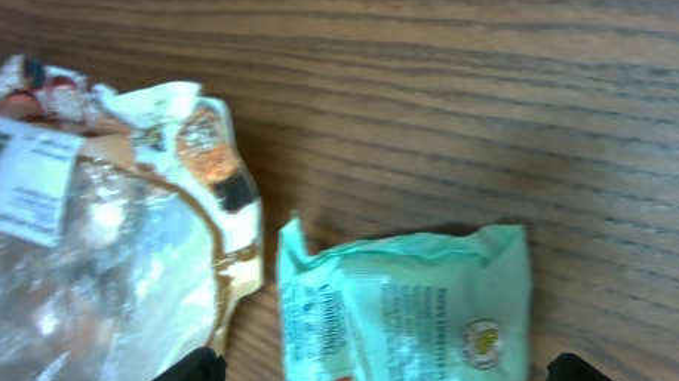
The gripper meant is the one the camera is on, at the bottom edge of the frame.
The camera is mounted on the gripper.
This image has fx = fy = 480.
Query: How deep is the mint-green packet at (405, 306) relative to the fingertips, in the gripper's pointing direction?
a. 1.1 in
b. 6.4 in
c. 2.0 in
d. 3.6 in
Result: a
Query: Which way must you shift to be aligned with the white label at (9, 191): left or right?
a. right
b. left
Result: b
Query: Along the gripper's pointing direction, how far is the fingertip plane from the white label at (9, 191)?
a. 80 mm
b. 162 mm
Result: a
